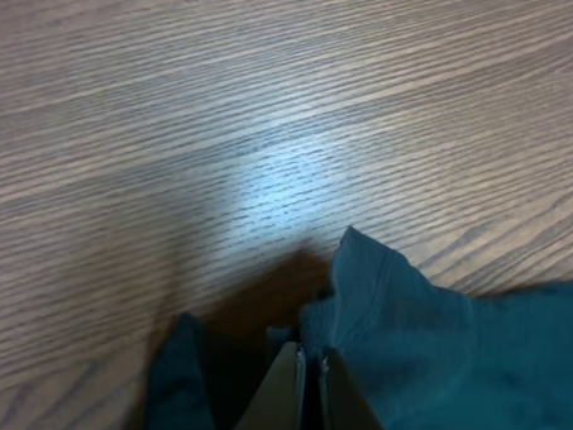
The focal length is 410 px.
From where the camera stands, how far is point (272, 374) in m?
0.077

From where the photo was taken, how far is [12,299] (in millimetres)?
213

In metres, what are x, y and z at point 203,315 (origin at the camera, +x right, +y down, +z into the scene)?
(-0.045, 0.055, 0.226)

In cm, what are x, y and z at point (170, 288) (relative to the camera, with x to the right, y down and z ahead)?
(-6.2, 4.0, 22.4)

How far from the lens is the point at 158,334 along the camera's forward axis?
22.2 cm

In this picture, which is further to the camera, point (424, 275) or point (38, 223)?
point (424, 275)

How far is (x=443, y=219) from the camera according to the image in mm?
248

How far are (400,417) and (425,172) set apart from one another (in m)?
0.147

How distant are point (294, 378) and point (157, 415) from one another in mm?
175

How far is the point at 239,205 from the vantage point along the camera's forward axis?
23.1 centimetres

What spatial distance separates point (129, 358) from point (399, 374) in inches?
5.86

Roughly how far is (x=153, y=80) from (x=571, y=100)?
26.8cm

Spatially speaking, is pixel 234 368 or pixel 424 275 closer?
pixel 234 368

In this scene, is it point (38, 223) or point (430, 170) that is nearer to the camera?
point (38, 223)

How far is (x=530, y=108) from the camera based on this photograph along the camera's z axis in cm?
26.1

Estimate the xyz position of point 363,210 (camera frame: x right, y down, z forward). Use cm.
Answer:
(4.6, -0.3, 24.1)

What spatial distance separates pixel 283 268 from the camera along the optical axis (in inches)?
9.17

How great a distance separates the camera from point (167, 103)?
0.228 metres

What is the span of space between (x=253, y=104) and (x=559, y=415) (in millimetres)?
274

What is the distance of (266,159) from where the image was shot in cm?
23.4

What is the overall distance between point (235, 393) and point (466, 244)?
162mm
